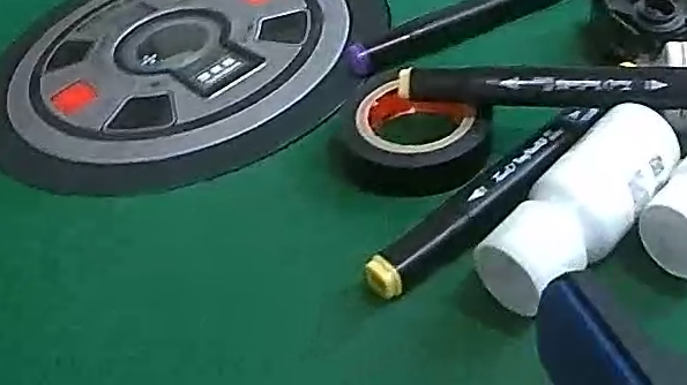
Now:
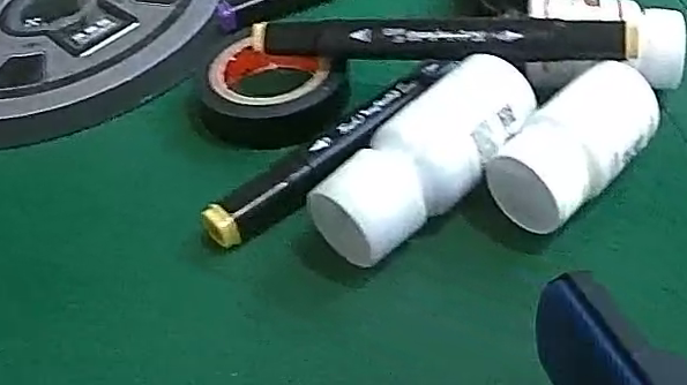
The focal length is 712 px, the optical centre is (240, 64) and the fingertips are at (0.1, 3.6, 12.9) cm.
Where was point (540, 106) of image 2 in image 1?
[685, 154]
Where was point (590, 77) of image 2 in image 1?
out of view
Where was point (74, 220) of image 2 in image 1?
[220, 269]
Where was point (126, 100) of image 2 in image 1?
[264, 145]
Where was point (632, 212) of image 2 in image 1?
out of view
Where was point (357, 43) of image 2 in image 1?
[503, 90]
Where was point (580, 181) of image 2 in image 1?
out of view
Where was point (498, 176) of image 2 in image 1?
[650, 224]
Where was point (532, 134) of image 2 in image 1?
[679, 182]
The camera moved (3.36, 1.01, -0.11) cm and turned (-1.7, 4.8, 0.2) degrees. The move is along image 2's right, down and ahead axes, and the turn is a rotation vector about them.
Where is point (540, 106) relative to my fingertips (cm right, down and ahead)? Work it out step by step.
Same point in image 1: (685, 154)
Lens distortion: too large to triangulate
Depth: about 24.3 cm
Right of the camera: about 11.0 cm
Down from the camera: about 1.5 cm
From the fingertips = (right, down, depth) - fingertips = (11.0, 1.5, 24.3) - (0.1, 3.6, 12.9) = (10.9, -2.1, 11.4) cm
Between the fingers? no
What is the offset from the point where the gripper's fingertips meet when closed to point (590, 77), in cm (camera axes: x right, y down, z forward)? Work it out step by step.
Same point in image 1: out of view, so can't triangulate
Depth: about 21.4 cm
Right of the camera: about 11.5 cm
Down from the camera: about 0.4 cm
From the fingertips = (right, down, depth) - fingertips = (11.5, 0.4, 21.4) - (0.1, 3.6, 12.9) = (11.4, -3.2, 8.5) cm
Between the fingers? no
